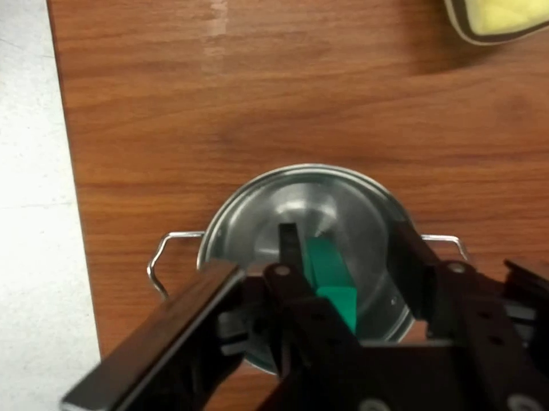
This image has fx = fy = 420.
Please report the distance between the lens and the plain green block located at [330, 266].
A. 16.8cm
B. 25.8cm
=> A. 16.8cm
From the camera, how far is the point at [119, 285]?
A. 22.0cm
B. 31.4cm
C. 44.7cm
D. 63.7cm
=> A. 22.0cm
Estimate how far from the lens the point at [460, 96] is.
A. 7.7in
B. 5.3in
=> A. 7.7in
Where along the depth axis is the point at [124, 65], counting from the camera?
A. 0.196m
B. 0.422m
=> A. 0.196m
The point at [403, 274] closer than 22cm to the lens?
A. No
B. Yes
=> B. Yes
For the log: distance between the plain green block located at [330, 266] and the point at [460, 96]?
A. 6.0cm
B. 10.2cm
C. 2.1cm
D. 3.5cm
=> B. 10.2cm
